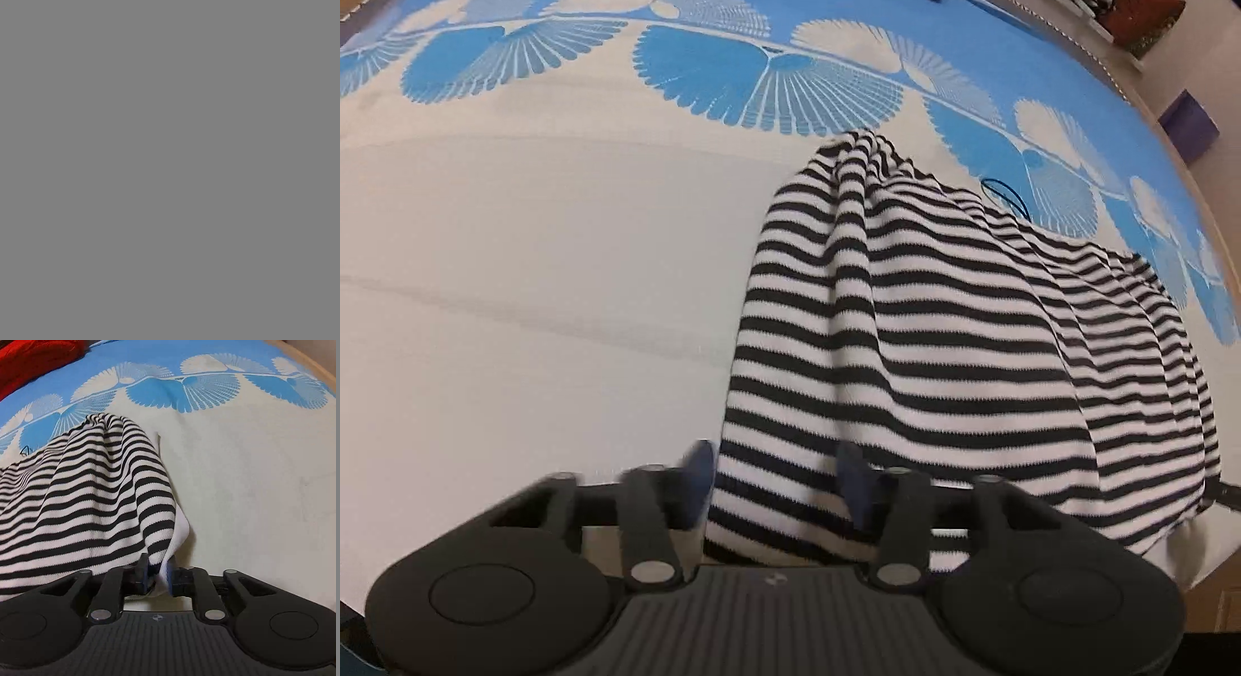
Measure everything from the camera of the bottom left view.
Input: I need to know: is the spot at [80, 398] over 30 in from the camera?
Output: no
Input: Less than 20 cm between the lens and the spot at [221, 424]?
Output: no
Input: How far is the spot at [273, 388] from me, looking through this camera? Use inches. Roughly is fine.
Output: about 13 in
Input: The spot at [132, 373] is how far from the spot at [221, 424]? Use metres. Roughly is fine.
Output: about 0.30 m
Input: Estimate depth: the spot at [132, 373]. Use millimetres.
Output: about 407 mm
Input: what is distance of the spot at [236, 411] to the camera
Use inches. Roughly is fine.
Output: about 12 in
